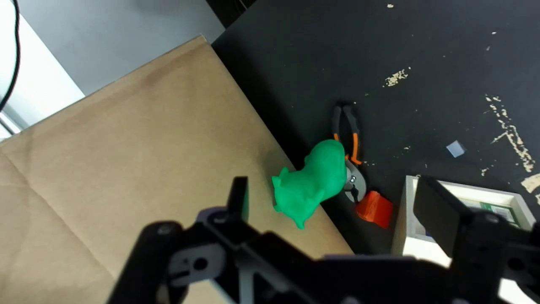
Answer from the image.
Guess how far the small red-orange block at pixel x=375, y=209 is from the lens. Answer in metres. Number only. 0.482
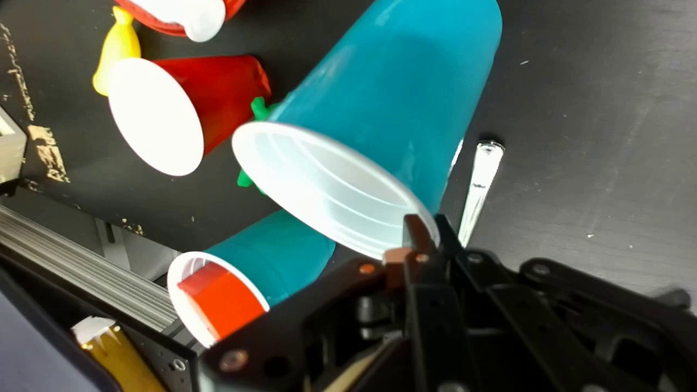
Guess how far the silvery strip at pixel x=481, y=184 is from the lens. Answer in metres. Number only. 0.283
